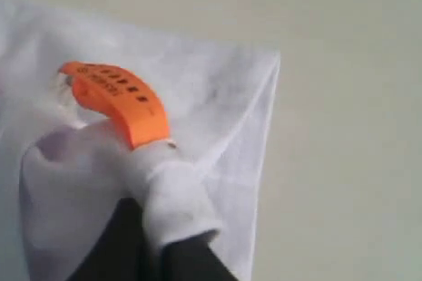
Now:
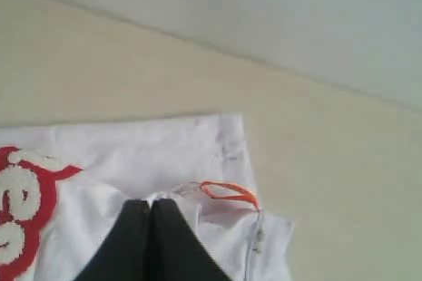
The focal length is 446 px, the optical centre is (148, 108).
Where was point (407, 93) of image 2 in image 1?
out of view
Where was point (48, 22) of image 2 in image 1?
out of view
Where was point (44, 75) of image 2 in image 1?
out of view
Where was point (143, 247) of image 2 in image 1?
on the gripper
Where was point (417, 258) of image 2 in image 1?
out of view
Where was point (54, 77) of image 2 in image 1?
out of view
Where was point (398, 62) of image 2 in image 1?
out of view
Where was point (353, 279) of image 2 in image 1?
out of view
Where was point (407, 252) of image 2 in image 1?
out of view
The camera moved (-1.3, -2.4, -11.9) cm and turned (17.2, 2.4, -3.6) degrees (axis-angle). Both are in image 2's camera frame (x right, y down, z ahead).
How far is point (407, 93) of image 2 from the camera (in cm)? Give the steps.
In image 1: out of view, so can't triangulate
Estimated depth ≈ 44.7 cm
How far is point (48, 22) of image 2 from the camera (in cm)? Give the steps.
In image 1: out of view, so can't triangulate
Estimated depth ≈ 53.5 cm
